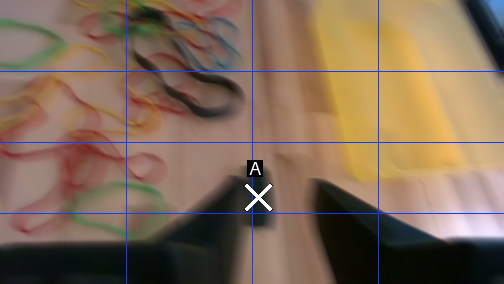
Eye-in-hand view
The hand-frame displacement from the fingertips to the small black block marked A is 0.3 inches to the left, 2.6 inches down and 3.8 inches forward.
